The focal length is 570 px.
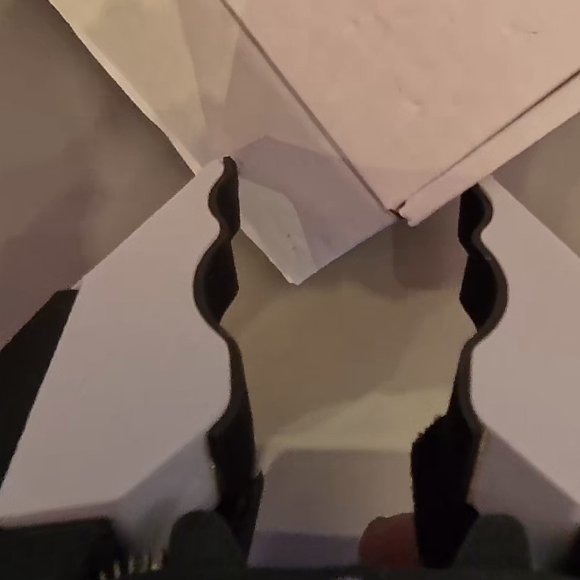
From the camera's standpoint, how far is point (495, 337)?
8.2cm

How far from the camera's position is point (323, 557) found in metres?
0.226

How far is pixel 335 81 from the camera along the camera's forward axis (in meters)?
0.116

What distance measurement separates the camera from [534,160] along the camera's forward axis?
0.514 ft

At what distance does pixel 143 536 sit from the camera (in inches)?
2.79
